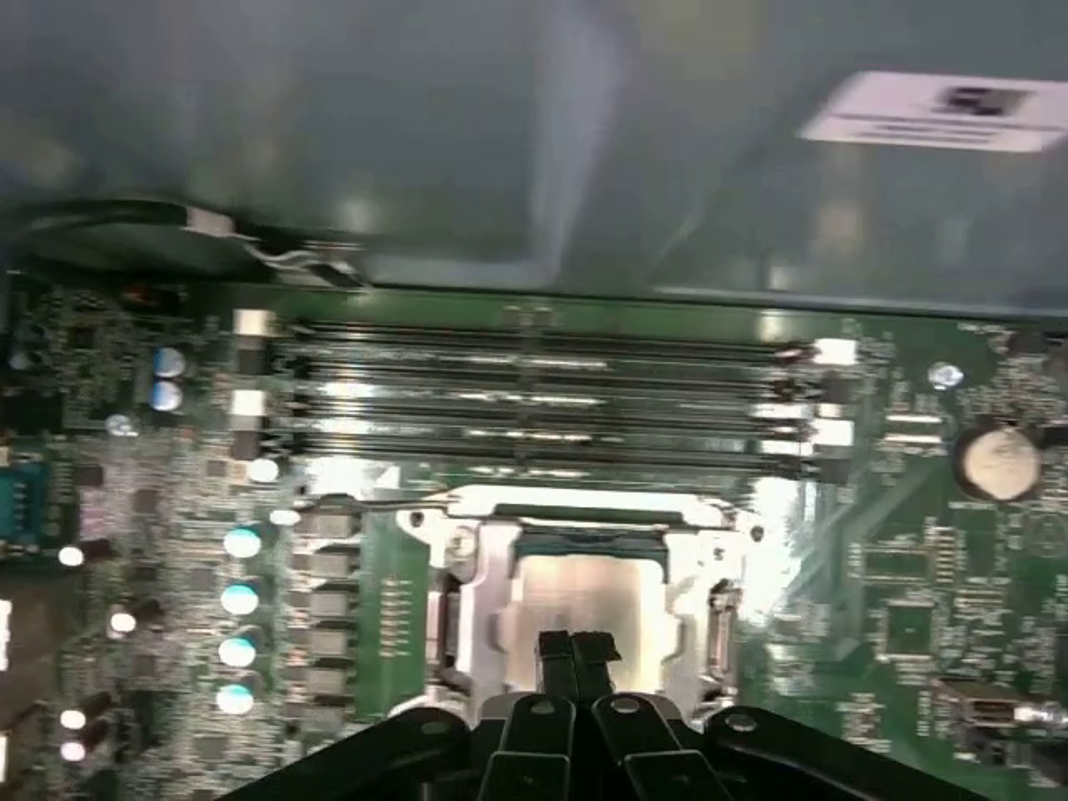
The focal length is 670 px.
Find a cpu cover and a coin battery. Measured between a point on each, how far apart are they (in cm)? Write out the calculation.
Cpu cover: pixel (576, 509), depth ≈ 18.1 cm
Coin battery: pixel (997, 463), depth ≈ 18.1 cm
Gap in the image plane ≈ 11.7 cm
Depth gap = 18.1 − 18.1 = 0.0 cm
Distance = √(gap in the image plane² + depth gap²) = √(11.7² + 0.0²) = 11.7 cm
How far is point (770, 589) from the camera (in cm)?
18.5
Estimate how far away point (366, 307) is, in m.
0.182
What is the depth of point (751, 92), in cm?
7.4
